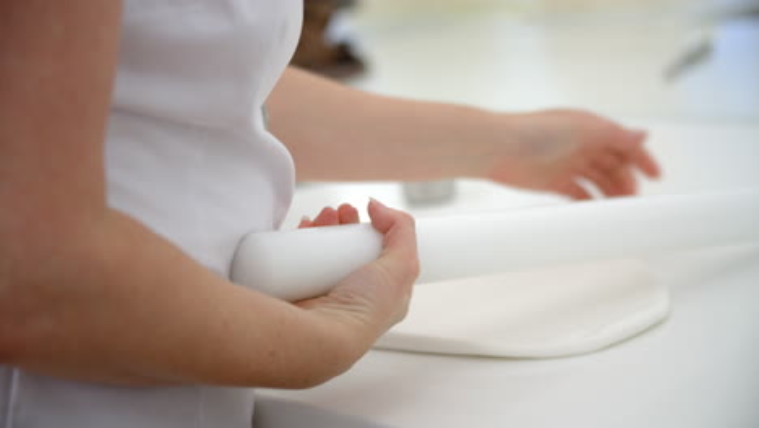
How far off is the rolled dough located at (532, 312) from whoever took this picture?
43.1 in

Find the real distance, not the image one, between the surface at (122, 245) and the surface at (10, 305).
2.8 in

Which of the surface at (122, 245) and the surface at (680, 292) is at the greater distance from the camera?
The surface at (680, 292)

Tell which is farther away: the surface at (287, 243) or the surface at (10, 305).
The surface at (287, 243)

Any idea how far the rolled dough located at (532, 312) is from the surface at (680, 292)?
5.2 in

